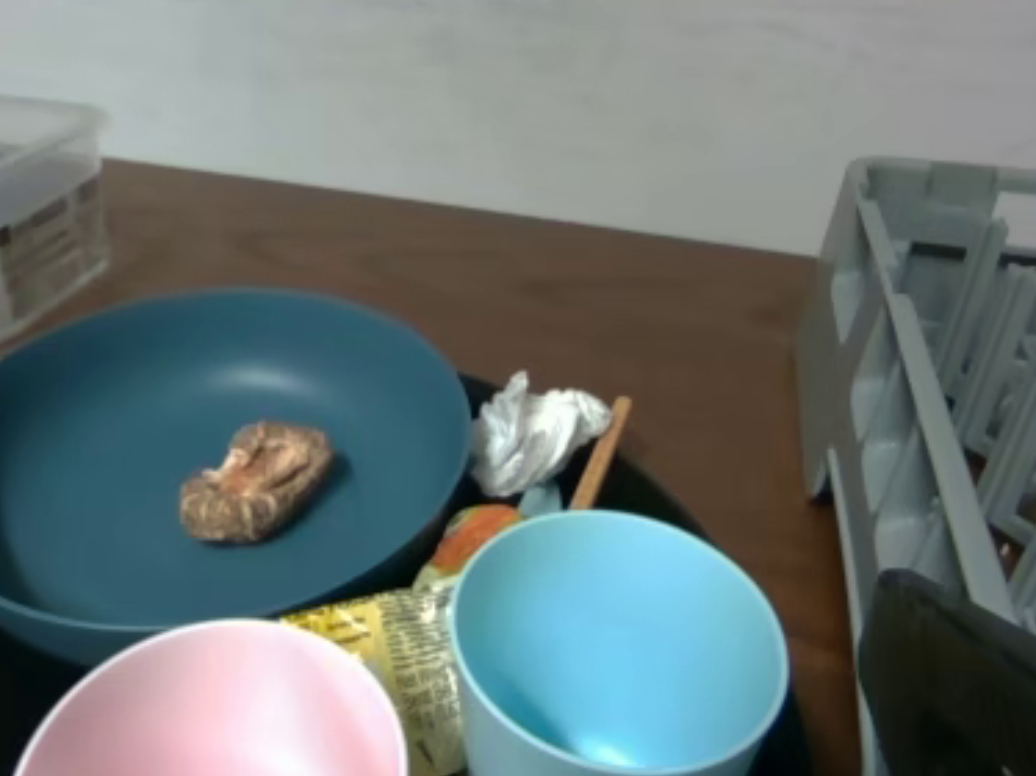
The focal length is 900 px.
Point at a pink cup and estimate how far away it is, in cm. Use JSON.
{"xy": [231, 727], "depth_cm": 21.2}
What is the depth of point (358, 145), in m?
0.659
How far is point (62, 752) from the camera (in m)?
0.184
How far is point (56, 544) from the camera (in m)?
0.339
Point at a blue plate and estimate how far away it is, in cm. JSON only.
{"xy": [65, 447], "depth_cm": 37.9}
